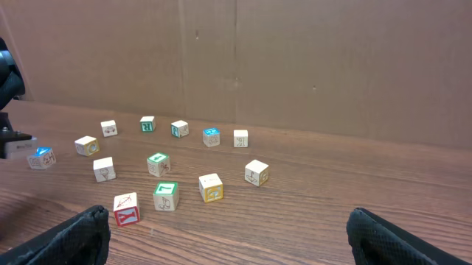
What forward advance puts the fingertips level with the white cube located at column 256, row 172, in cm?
Around 26 cm
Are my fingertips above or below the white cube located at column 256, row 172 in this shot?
Below
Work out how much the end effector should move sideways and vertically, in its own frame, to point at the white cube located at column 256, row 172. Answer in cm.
Right: 4 cm; down: 15 cm
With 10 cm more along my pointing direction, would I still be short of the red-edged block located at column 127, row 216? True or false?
True
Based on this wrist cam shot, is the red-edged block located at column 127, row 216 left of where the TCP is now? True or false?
True
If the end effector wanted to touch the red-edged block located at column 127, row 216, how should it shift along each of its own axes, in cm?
Left: 15 cm; down: 17 cm; forward: 17 cm
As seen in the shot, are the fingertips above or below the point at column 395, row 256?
Above
